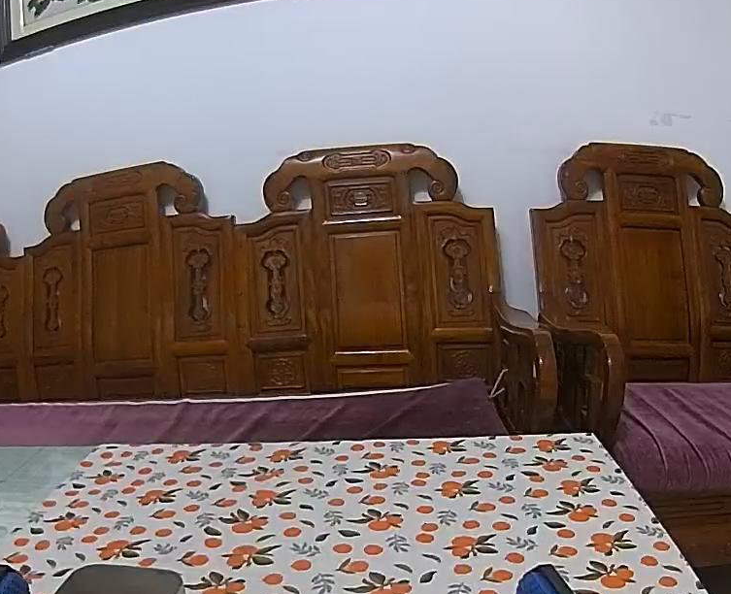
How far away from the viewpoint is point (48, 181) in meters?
1.696

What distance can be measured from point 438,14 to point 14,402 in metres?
1.739

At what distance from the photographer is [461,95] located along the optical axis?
1.598 metres

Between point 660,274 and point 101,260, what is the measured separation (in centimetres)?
161.0

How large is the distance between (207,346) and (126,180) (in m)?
0.562

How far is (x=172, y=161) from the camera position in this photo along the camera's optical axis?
5.473 feet

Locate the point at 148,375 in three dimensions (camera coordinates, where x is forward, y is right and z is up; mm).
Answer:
(1609, -615, -213)

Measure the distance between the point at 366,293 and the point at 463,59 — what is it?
723 mm

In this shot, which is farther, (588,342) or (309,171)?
(309,171)

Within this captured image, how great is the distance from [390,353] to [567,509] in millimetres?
907

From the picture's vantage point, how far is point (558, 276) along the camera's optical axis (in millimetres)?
1571

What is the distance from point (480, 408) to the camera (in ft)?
4.432

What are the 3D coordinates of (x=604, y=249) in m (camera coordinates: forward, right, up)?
(1.560, 0.658, 0.149)

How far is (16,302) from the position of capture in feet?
5.486

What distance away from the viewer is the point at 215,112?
1644 millimetres

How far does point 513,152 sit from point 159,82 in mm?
1029

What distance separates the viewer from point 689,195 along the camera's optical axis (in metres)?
1.558

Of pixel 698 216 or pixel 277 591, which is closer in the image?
pixel 277 591

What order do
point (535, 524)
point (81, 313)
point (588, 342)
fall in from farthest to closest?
point (81, 313) → point (588, 342) → point (535, 524)

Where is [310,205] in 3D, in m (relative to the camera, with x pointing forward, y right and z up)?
(1.643, -0.147, 0.255)

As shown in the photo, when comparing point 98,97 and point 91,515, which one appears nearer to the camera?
point 91,515

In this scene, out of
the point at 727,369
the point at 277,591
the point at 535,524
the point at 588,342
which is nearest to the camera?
the point at 277,591

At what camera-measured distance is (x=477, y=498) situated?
730 millimetres
